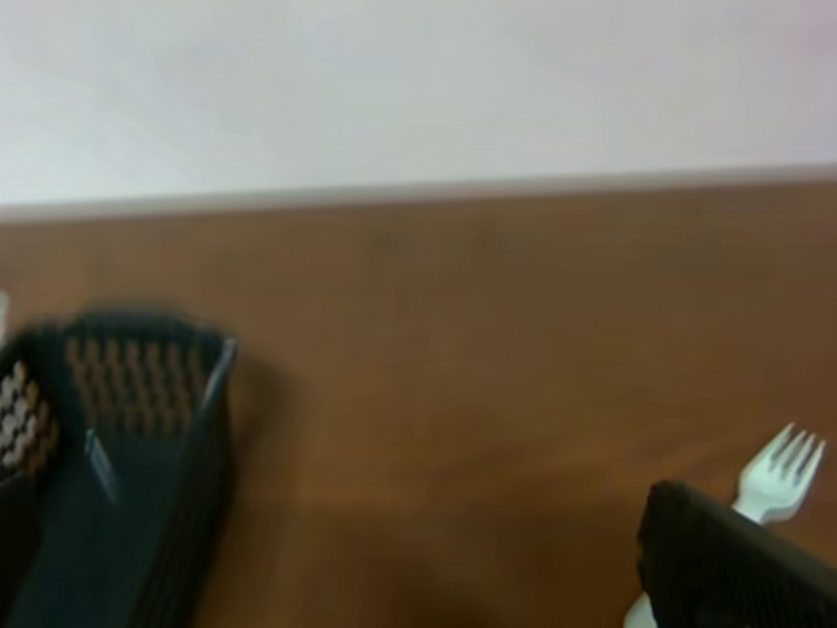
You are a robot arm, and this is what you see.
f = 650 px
**Estimate the straight-line distance from the gripper tips to the black basket at x=102, y=389. (in cm) Tell me briefly.**
That's about 30.5 centimetres.

**Estimate the straight-line distance from the gripper tips to the fork at x=774, y=479. (in cm) Tell me briefly.**
That's about 33.3 centimetres.

